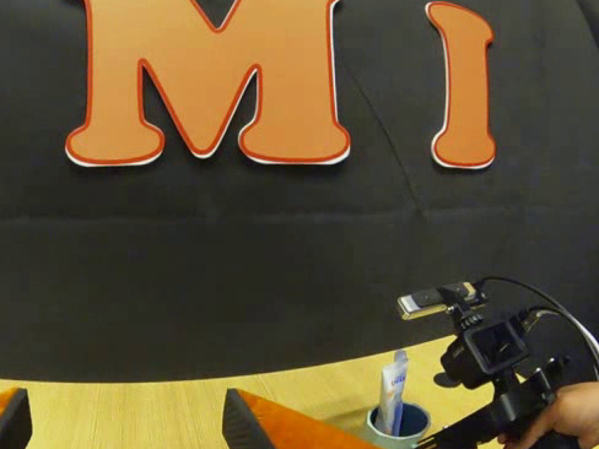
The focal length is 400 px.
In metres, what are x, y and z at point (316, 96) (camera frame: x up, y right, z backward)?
(0.192, 0.034, -0.516)

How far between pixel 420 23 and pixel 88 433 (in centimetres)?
87.4

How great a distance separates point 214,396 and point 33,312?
0.33 m

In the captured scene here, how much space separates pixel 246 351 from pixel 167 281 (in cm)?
20.1

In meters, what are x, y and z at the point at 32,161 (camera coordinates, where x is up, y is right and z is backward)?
(0.096, -0.333, -0.409)

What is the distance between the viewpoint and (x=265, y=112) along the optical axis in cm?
49.6

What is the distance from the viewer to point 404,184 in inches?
24.59

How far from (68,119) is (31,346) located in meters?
0.41

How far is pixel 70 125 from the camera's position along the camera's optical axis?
0.41m

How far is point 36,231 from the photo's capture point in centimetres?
43.5

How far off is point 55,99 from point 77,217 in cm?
18.3

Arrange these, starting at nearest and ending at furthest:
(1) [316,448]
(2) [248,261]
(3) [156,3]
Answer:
(1) [316,448] → (3) [156,3] → (2) [248,261]

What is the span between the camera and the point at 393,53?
0.56 m

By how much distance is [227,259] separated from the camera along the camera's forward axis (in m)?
0.55

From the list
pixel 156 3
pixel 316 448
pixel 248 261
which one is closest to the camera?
pixel 316 448

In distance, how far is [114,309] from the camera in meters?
0.51

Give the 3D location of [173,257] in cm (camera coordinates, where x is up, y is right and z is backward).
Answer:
(-5.1, -17.1, -51.6)

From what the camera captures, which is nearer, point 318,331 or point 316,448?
point 316,448

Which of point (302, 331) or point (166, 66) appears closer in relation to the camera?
point (166, 66)

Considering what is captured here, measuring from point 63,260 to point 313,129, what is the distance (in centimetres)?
40.3

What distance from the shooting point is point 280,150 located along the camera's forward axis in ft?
1.70

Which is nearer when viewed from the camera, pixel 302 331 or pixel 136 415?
pixel 136 415

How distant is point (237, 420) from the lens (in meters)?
0.14
